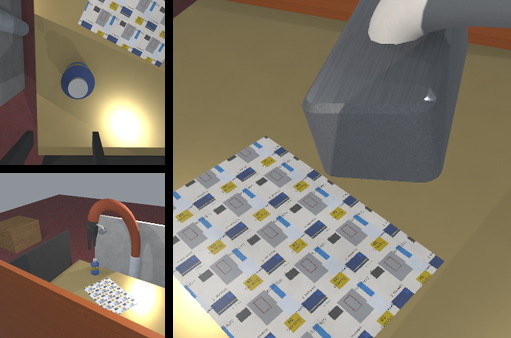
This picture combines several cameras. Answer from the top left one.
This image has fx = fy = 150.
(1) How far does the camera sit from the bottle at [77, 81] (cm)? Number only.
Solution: 21.7
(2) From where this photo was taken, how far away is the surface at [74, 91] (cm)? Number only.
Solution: 22.1
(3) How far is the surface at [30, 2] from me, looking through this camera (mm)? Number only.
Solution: 913
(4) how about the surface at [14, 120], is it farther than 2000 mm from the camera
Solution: no
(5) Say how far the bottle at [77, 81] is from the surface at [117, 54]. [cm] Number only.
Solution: 15.4
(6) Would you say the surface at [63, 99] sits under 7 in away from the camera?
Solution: no
